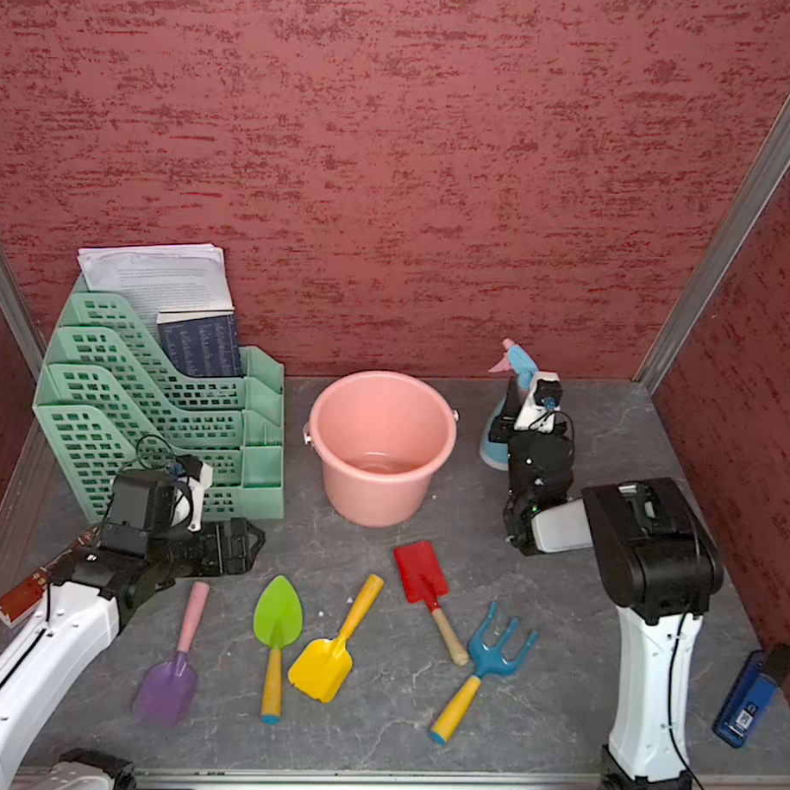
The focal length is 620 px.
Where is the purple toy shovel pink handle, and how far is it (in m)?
(162, 692), 0.850 m
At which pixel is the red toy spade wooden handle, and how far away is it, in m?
(425, 580), 0.962 m
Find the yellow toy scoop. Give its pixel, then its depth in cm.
(320, 669), 86.9 cm
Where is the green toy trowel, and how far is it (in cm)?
(278, 609), 92.7 cm
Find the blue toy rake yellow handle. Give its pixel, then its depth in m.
(488, 662), 0.886 m
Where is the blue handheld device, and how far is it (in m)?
(751, 693), 0.827 m
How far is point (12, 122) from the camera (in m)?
0.882
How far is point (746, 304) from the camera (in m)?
0.993
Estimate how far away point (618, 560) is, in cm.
60.5
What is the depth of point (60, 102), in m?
0.858
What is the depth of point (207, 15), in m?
0.774
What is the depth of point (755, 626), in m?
0.964
